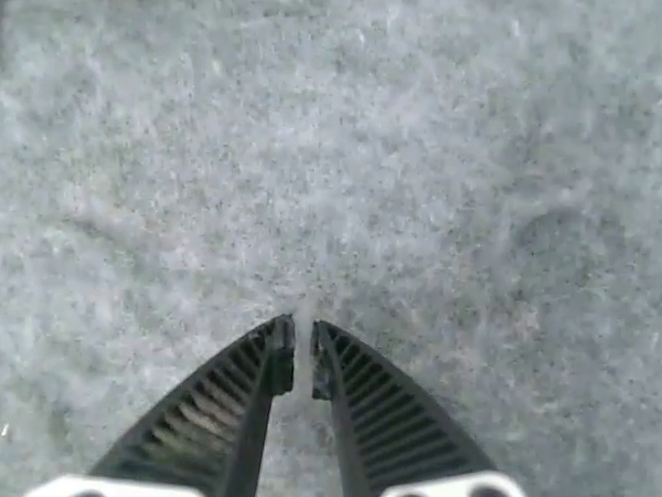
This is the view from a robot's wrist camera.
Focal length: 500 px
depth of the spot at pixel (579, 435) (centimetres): 13.4
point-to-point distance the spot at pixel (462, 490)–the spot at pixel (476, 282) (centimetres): 7.7
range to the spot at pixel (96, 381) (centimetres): 14.0
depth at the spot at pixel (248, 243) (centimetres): 14.6
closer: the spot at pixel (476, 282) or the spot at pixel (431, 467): spot at pixel (431, 467)
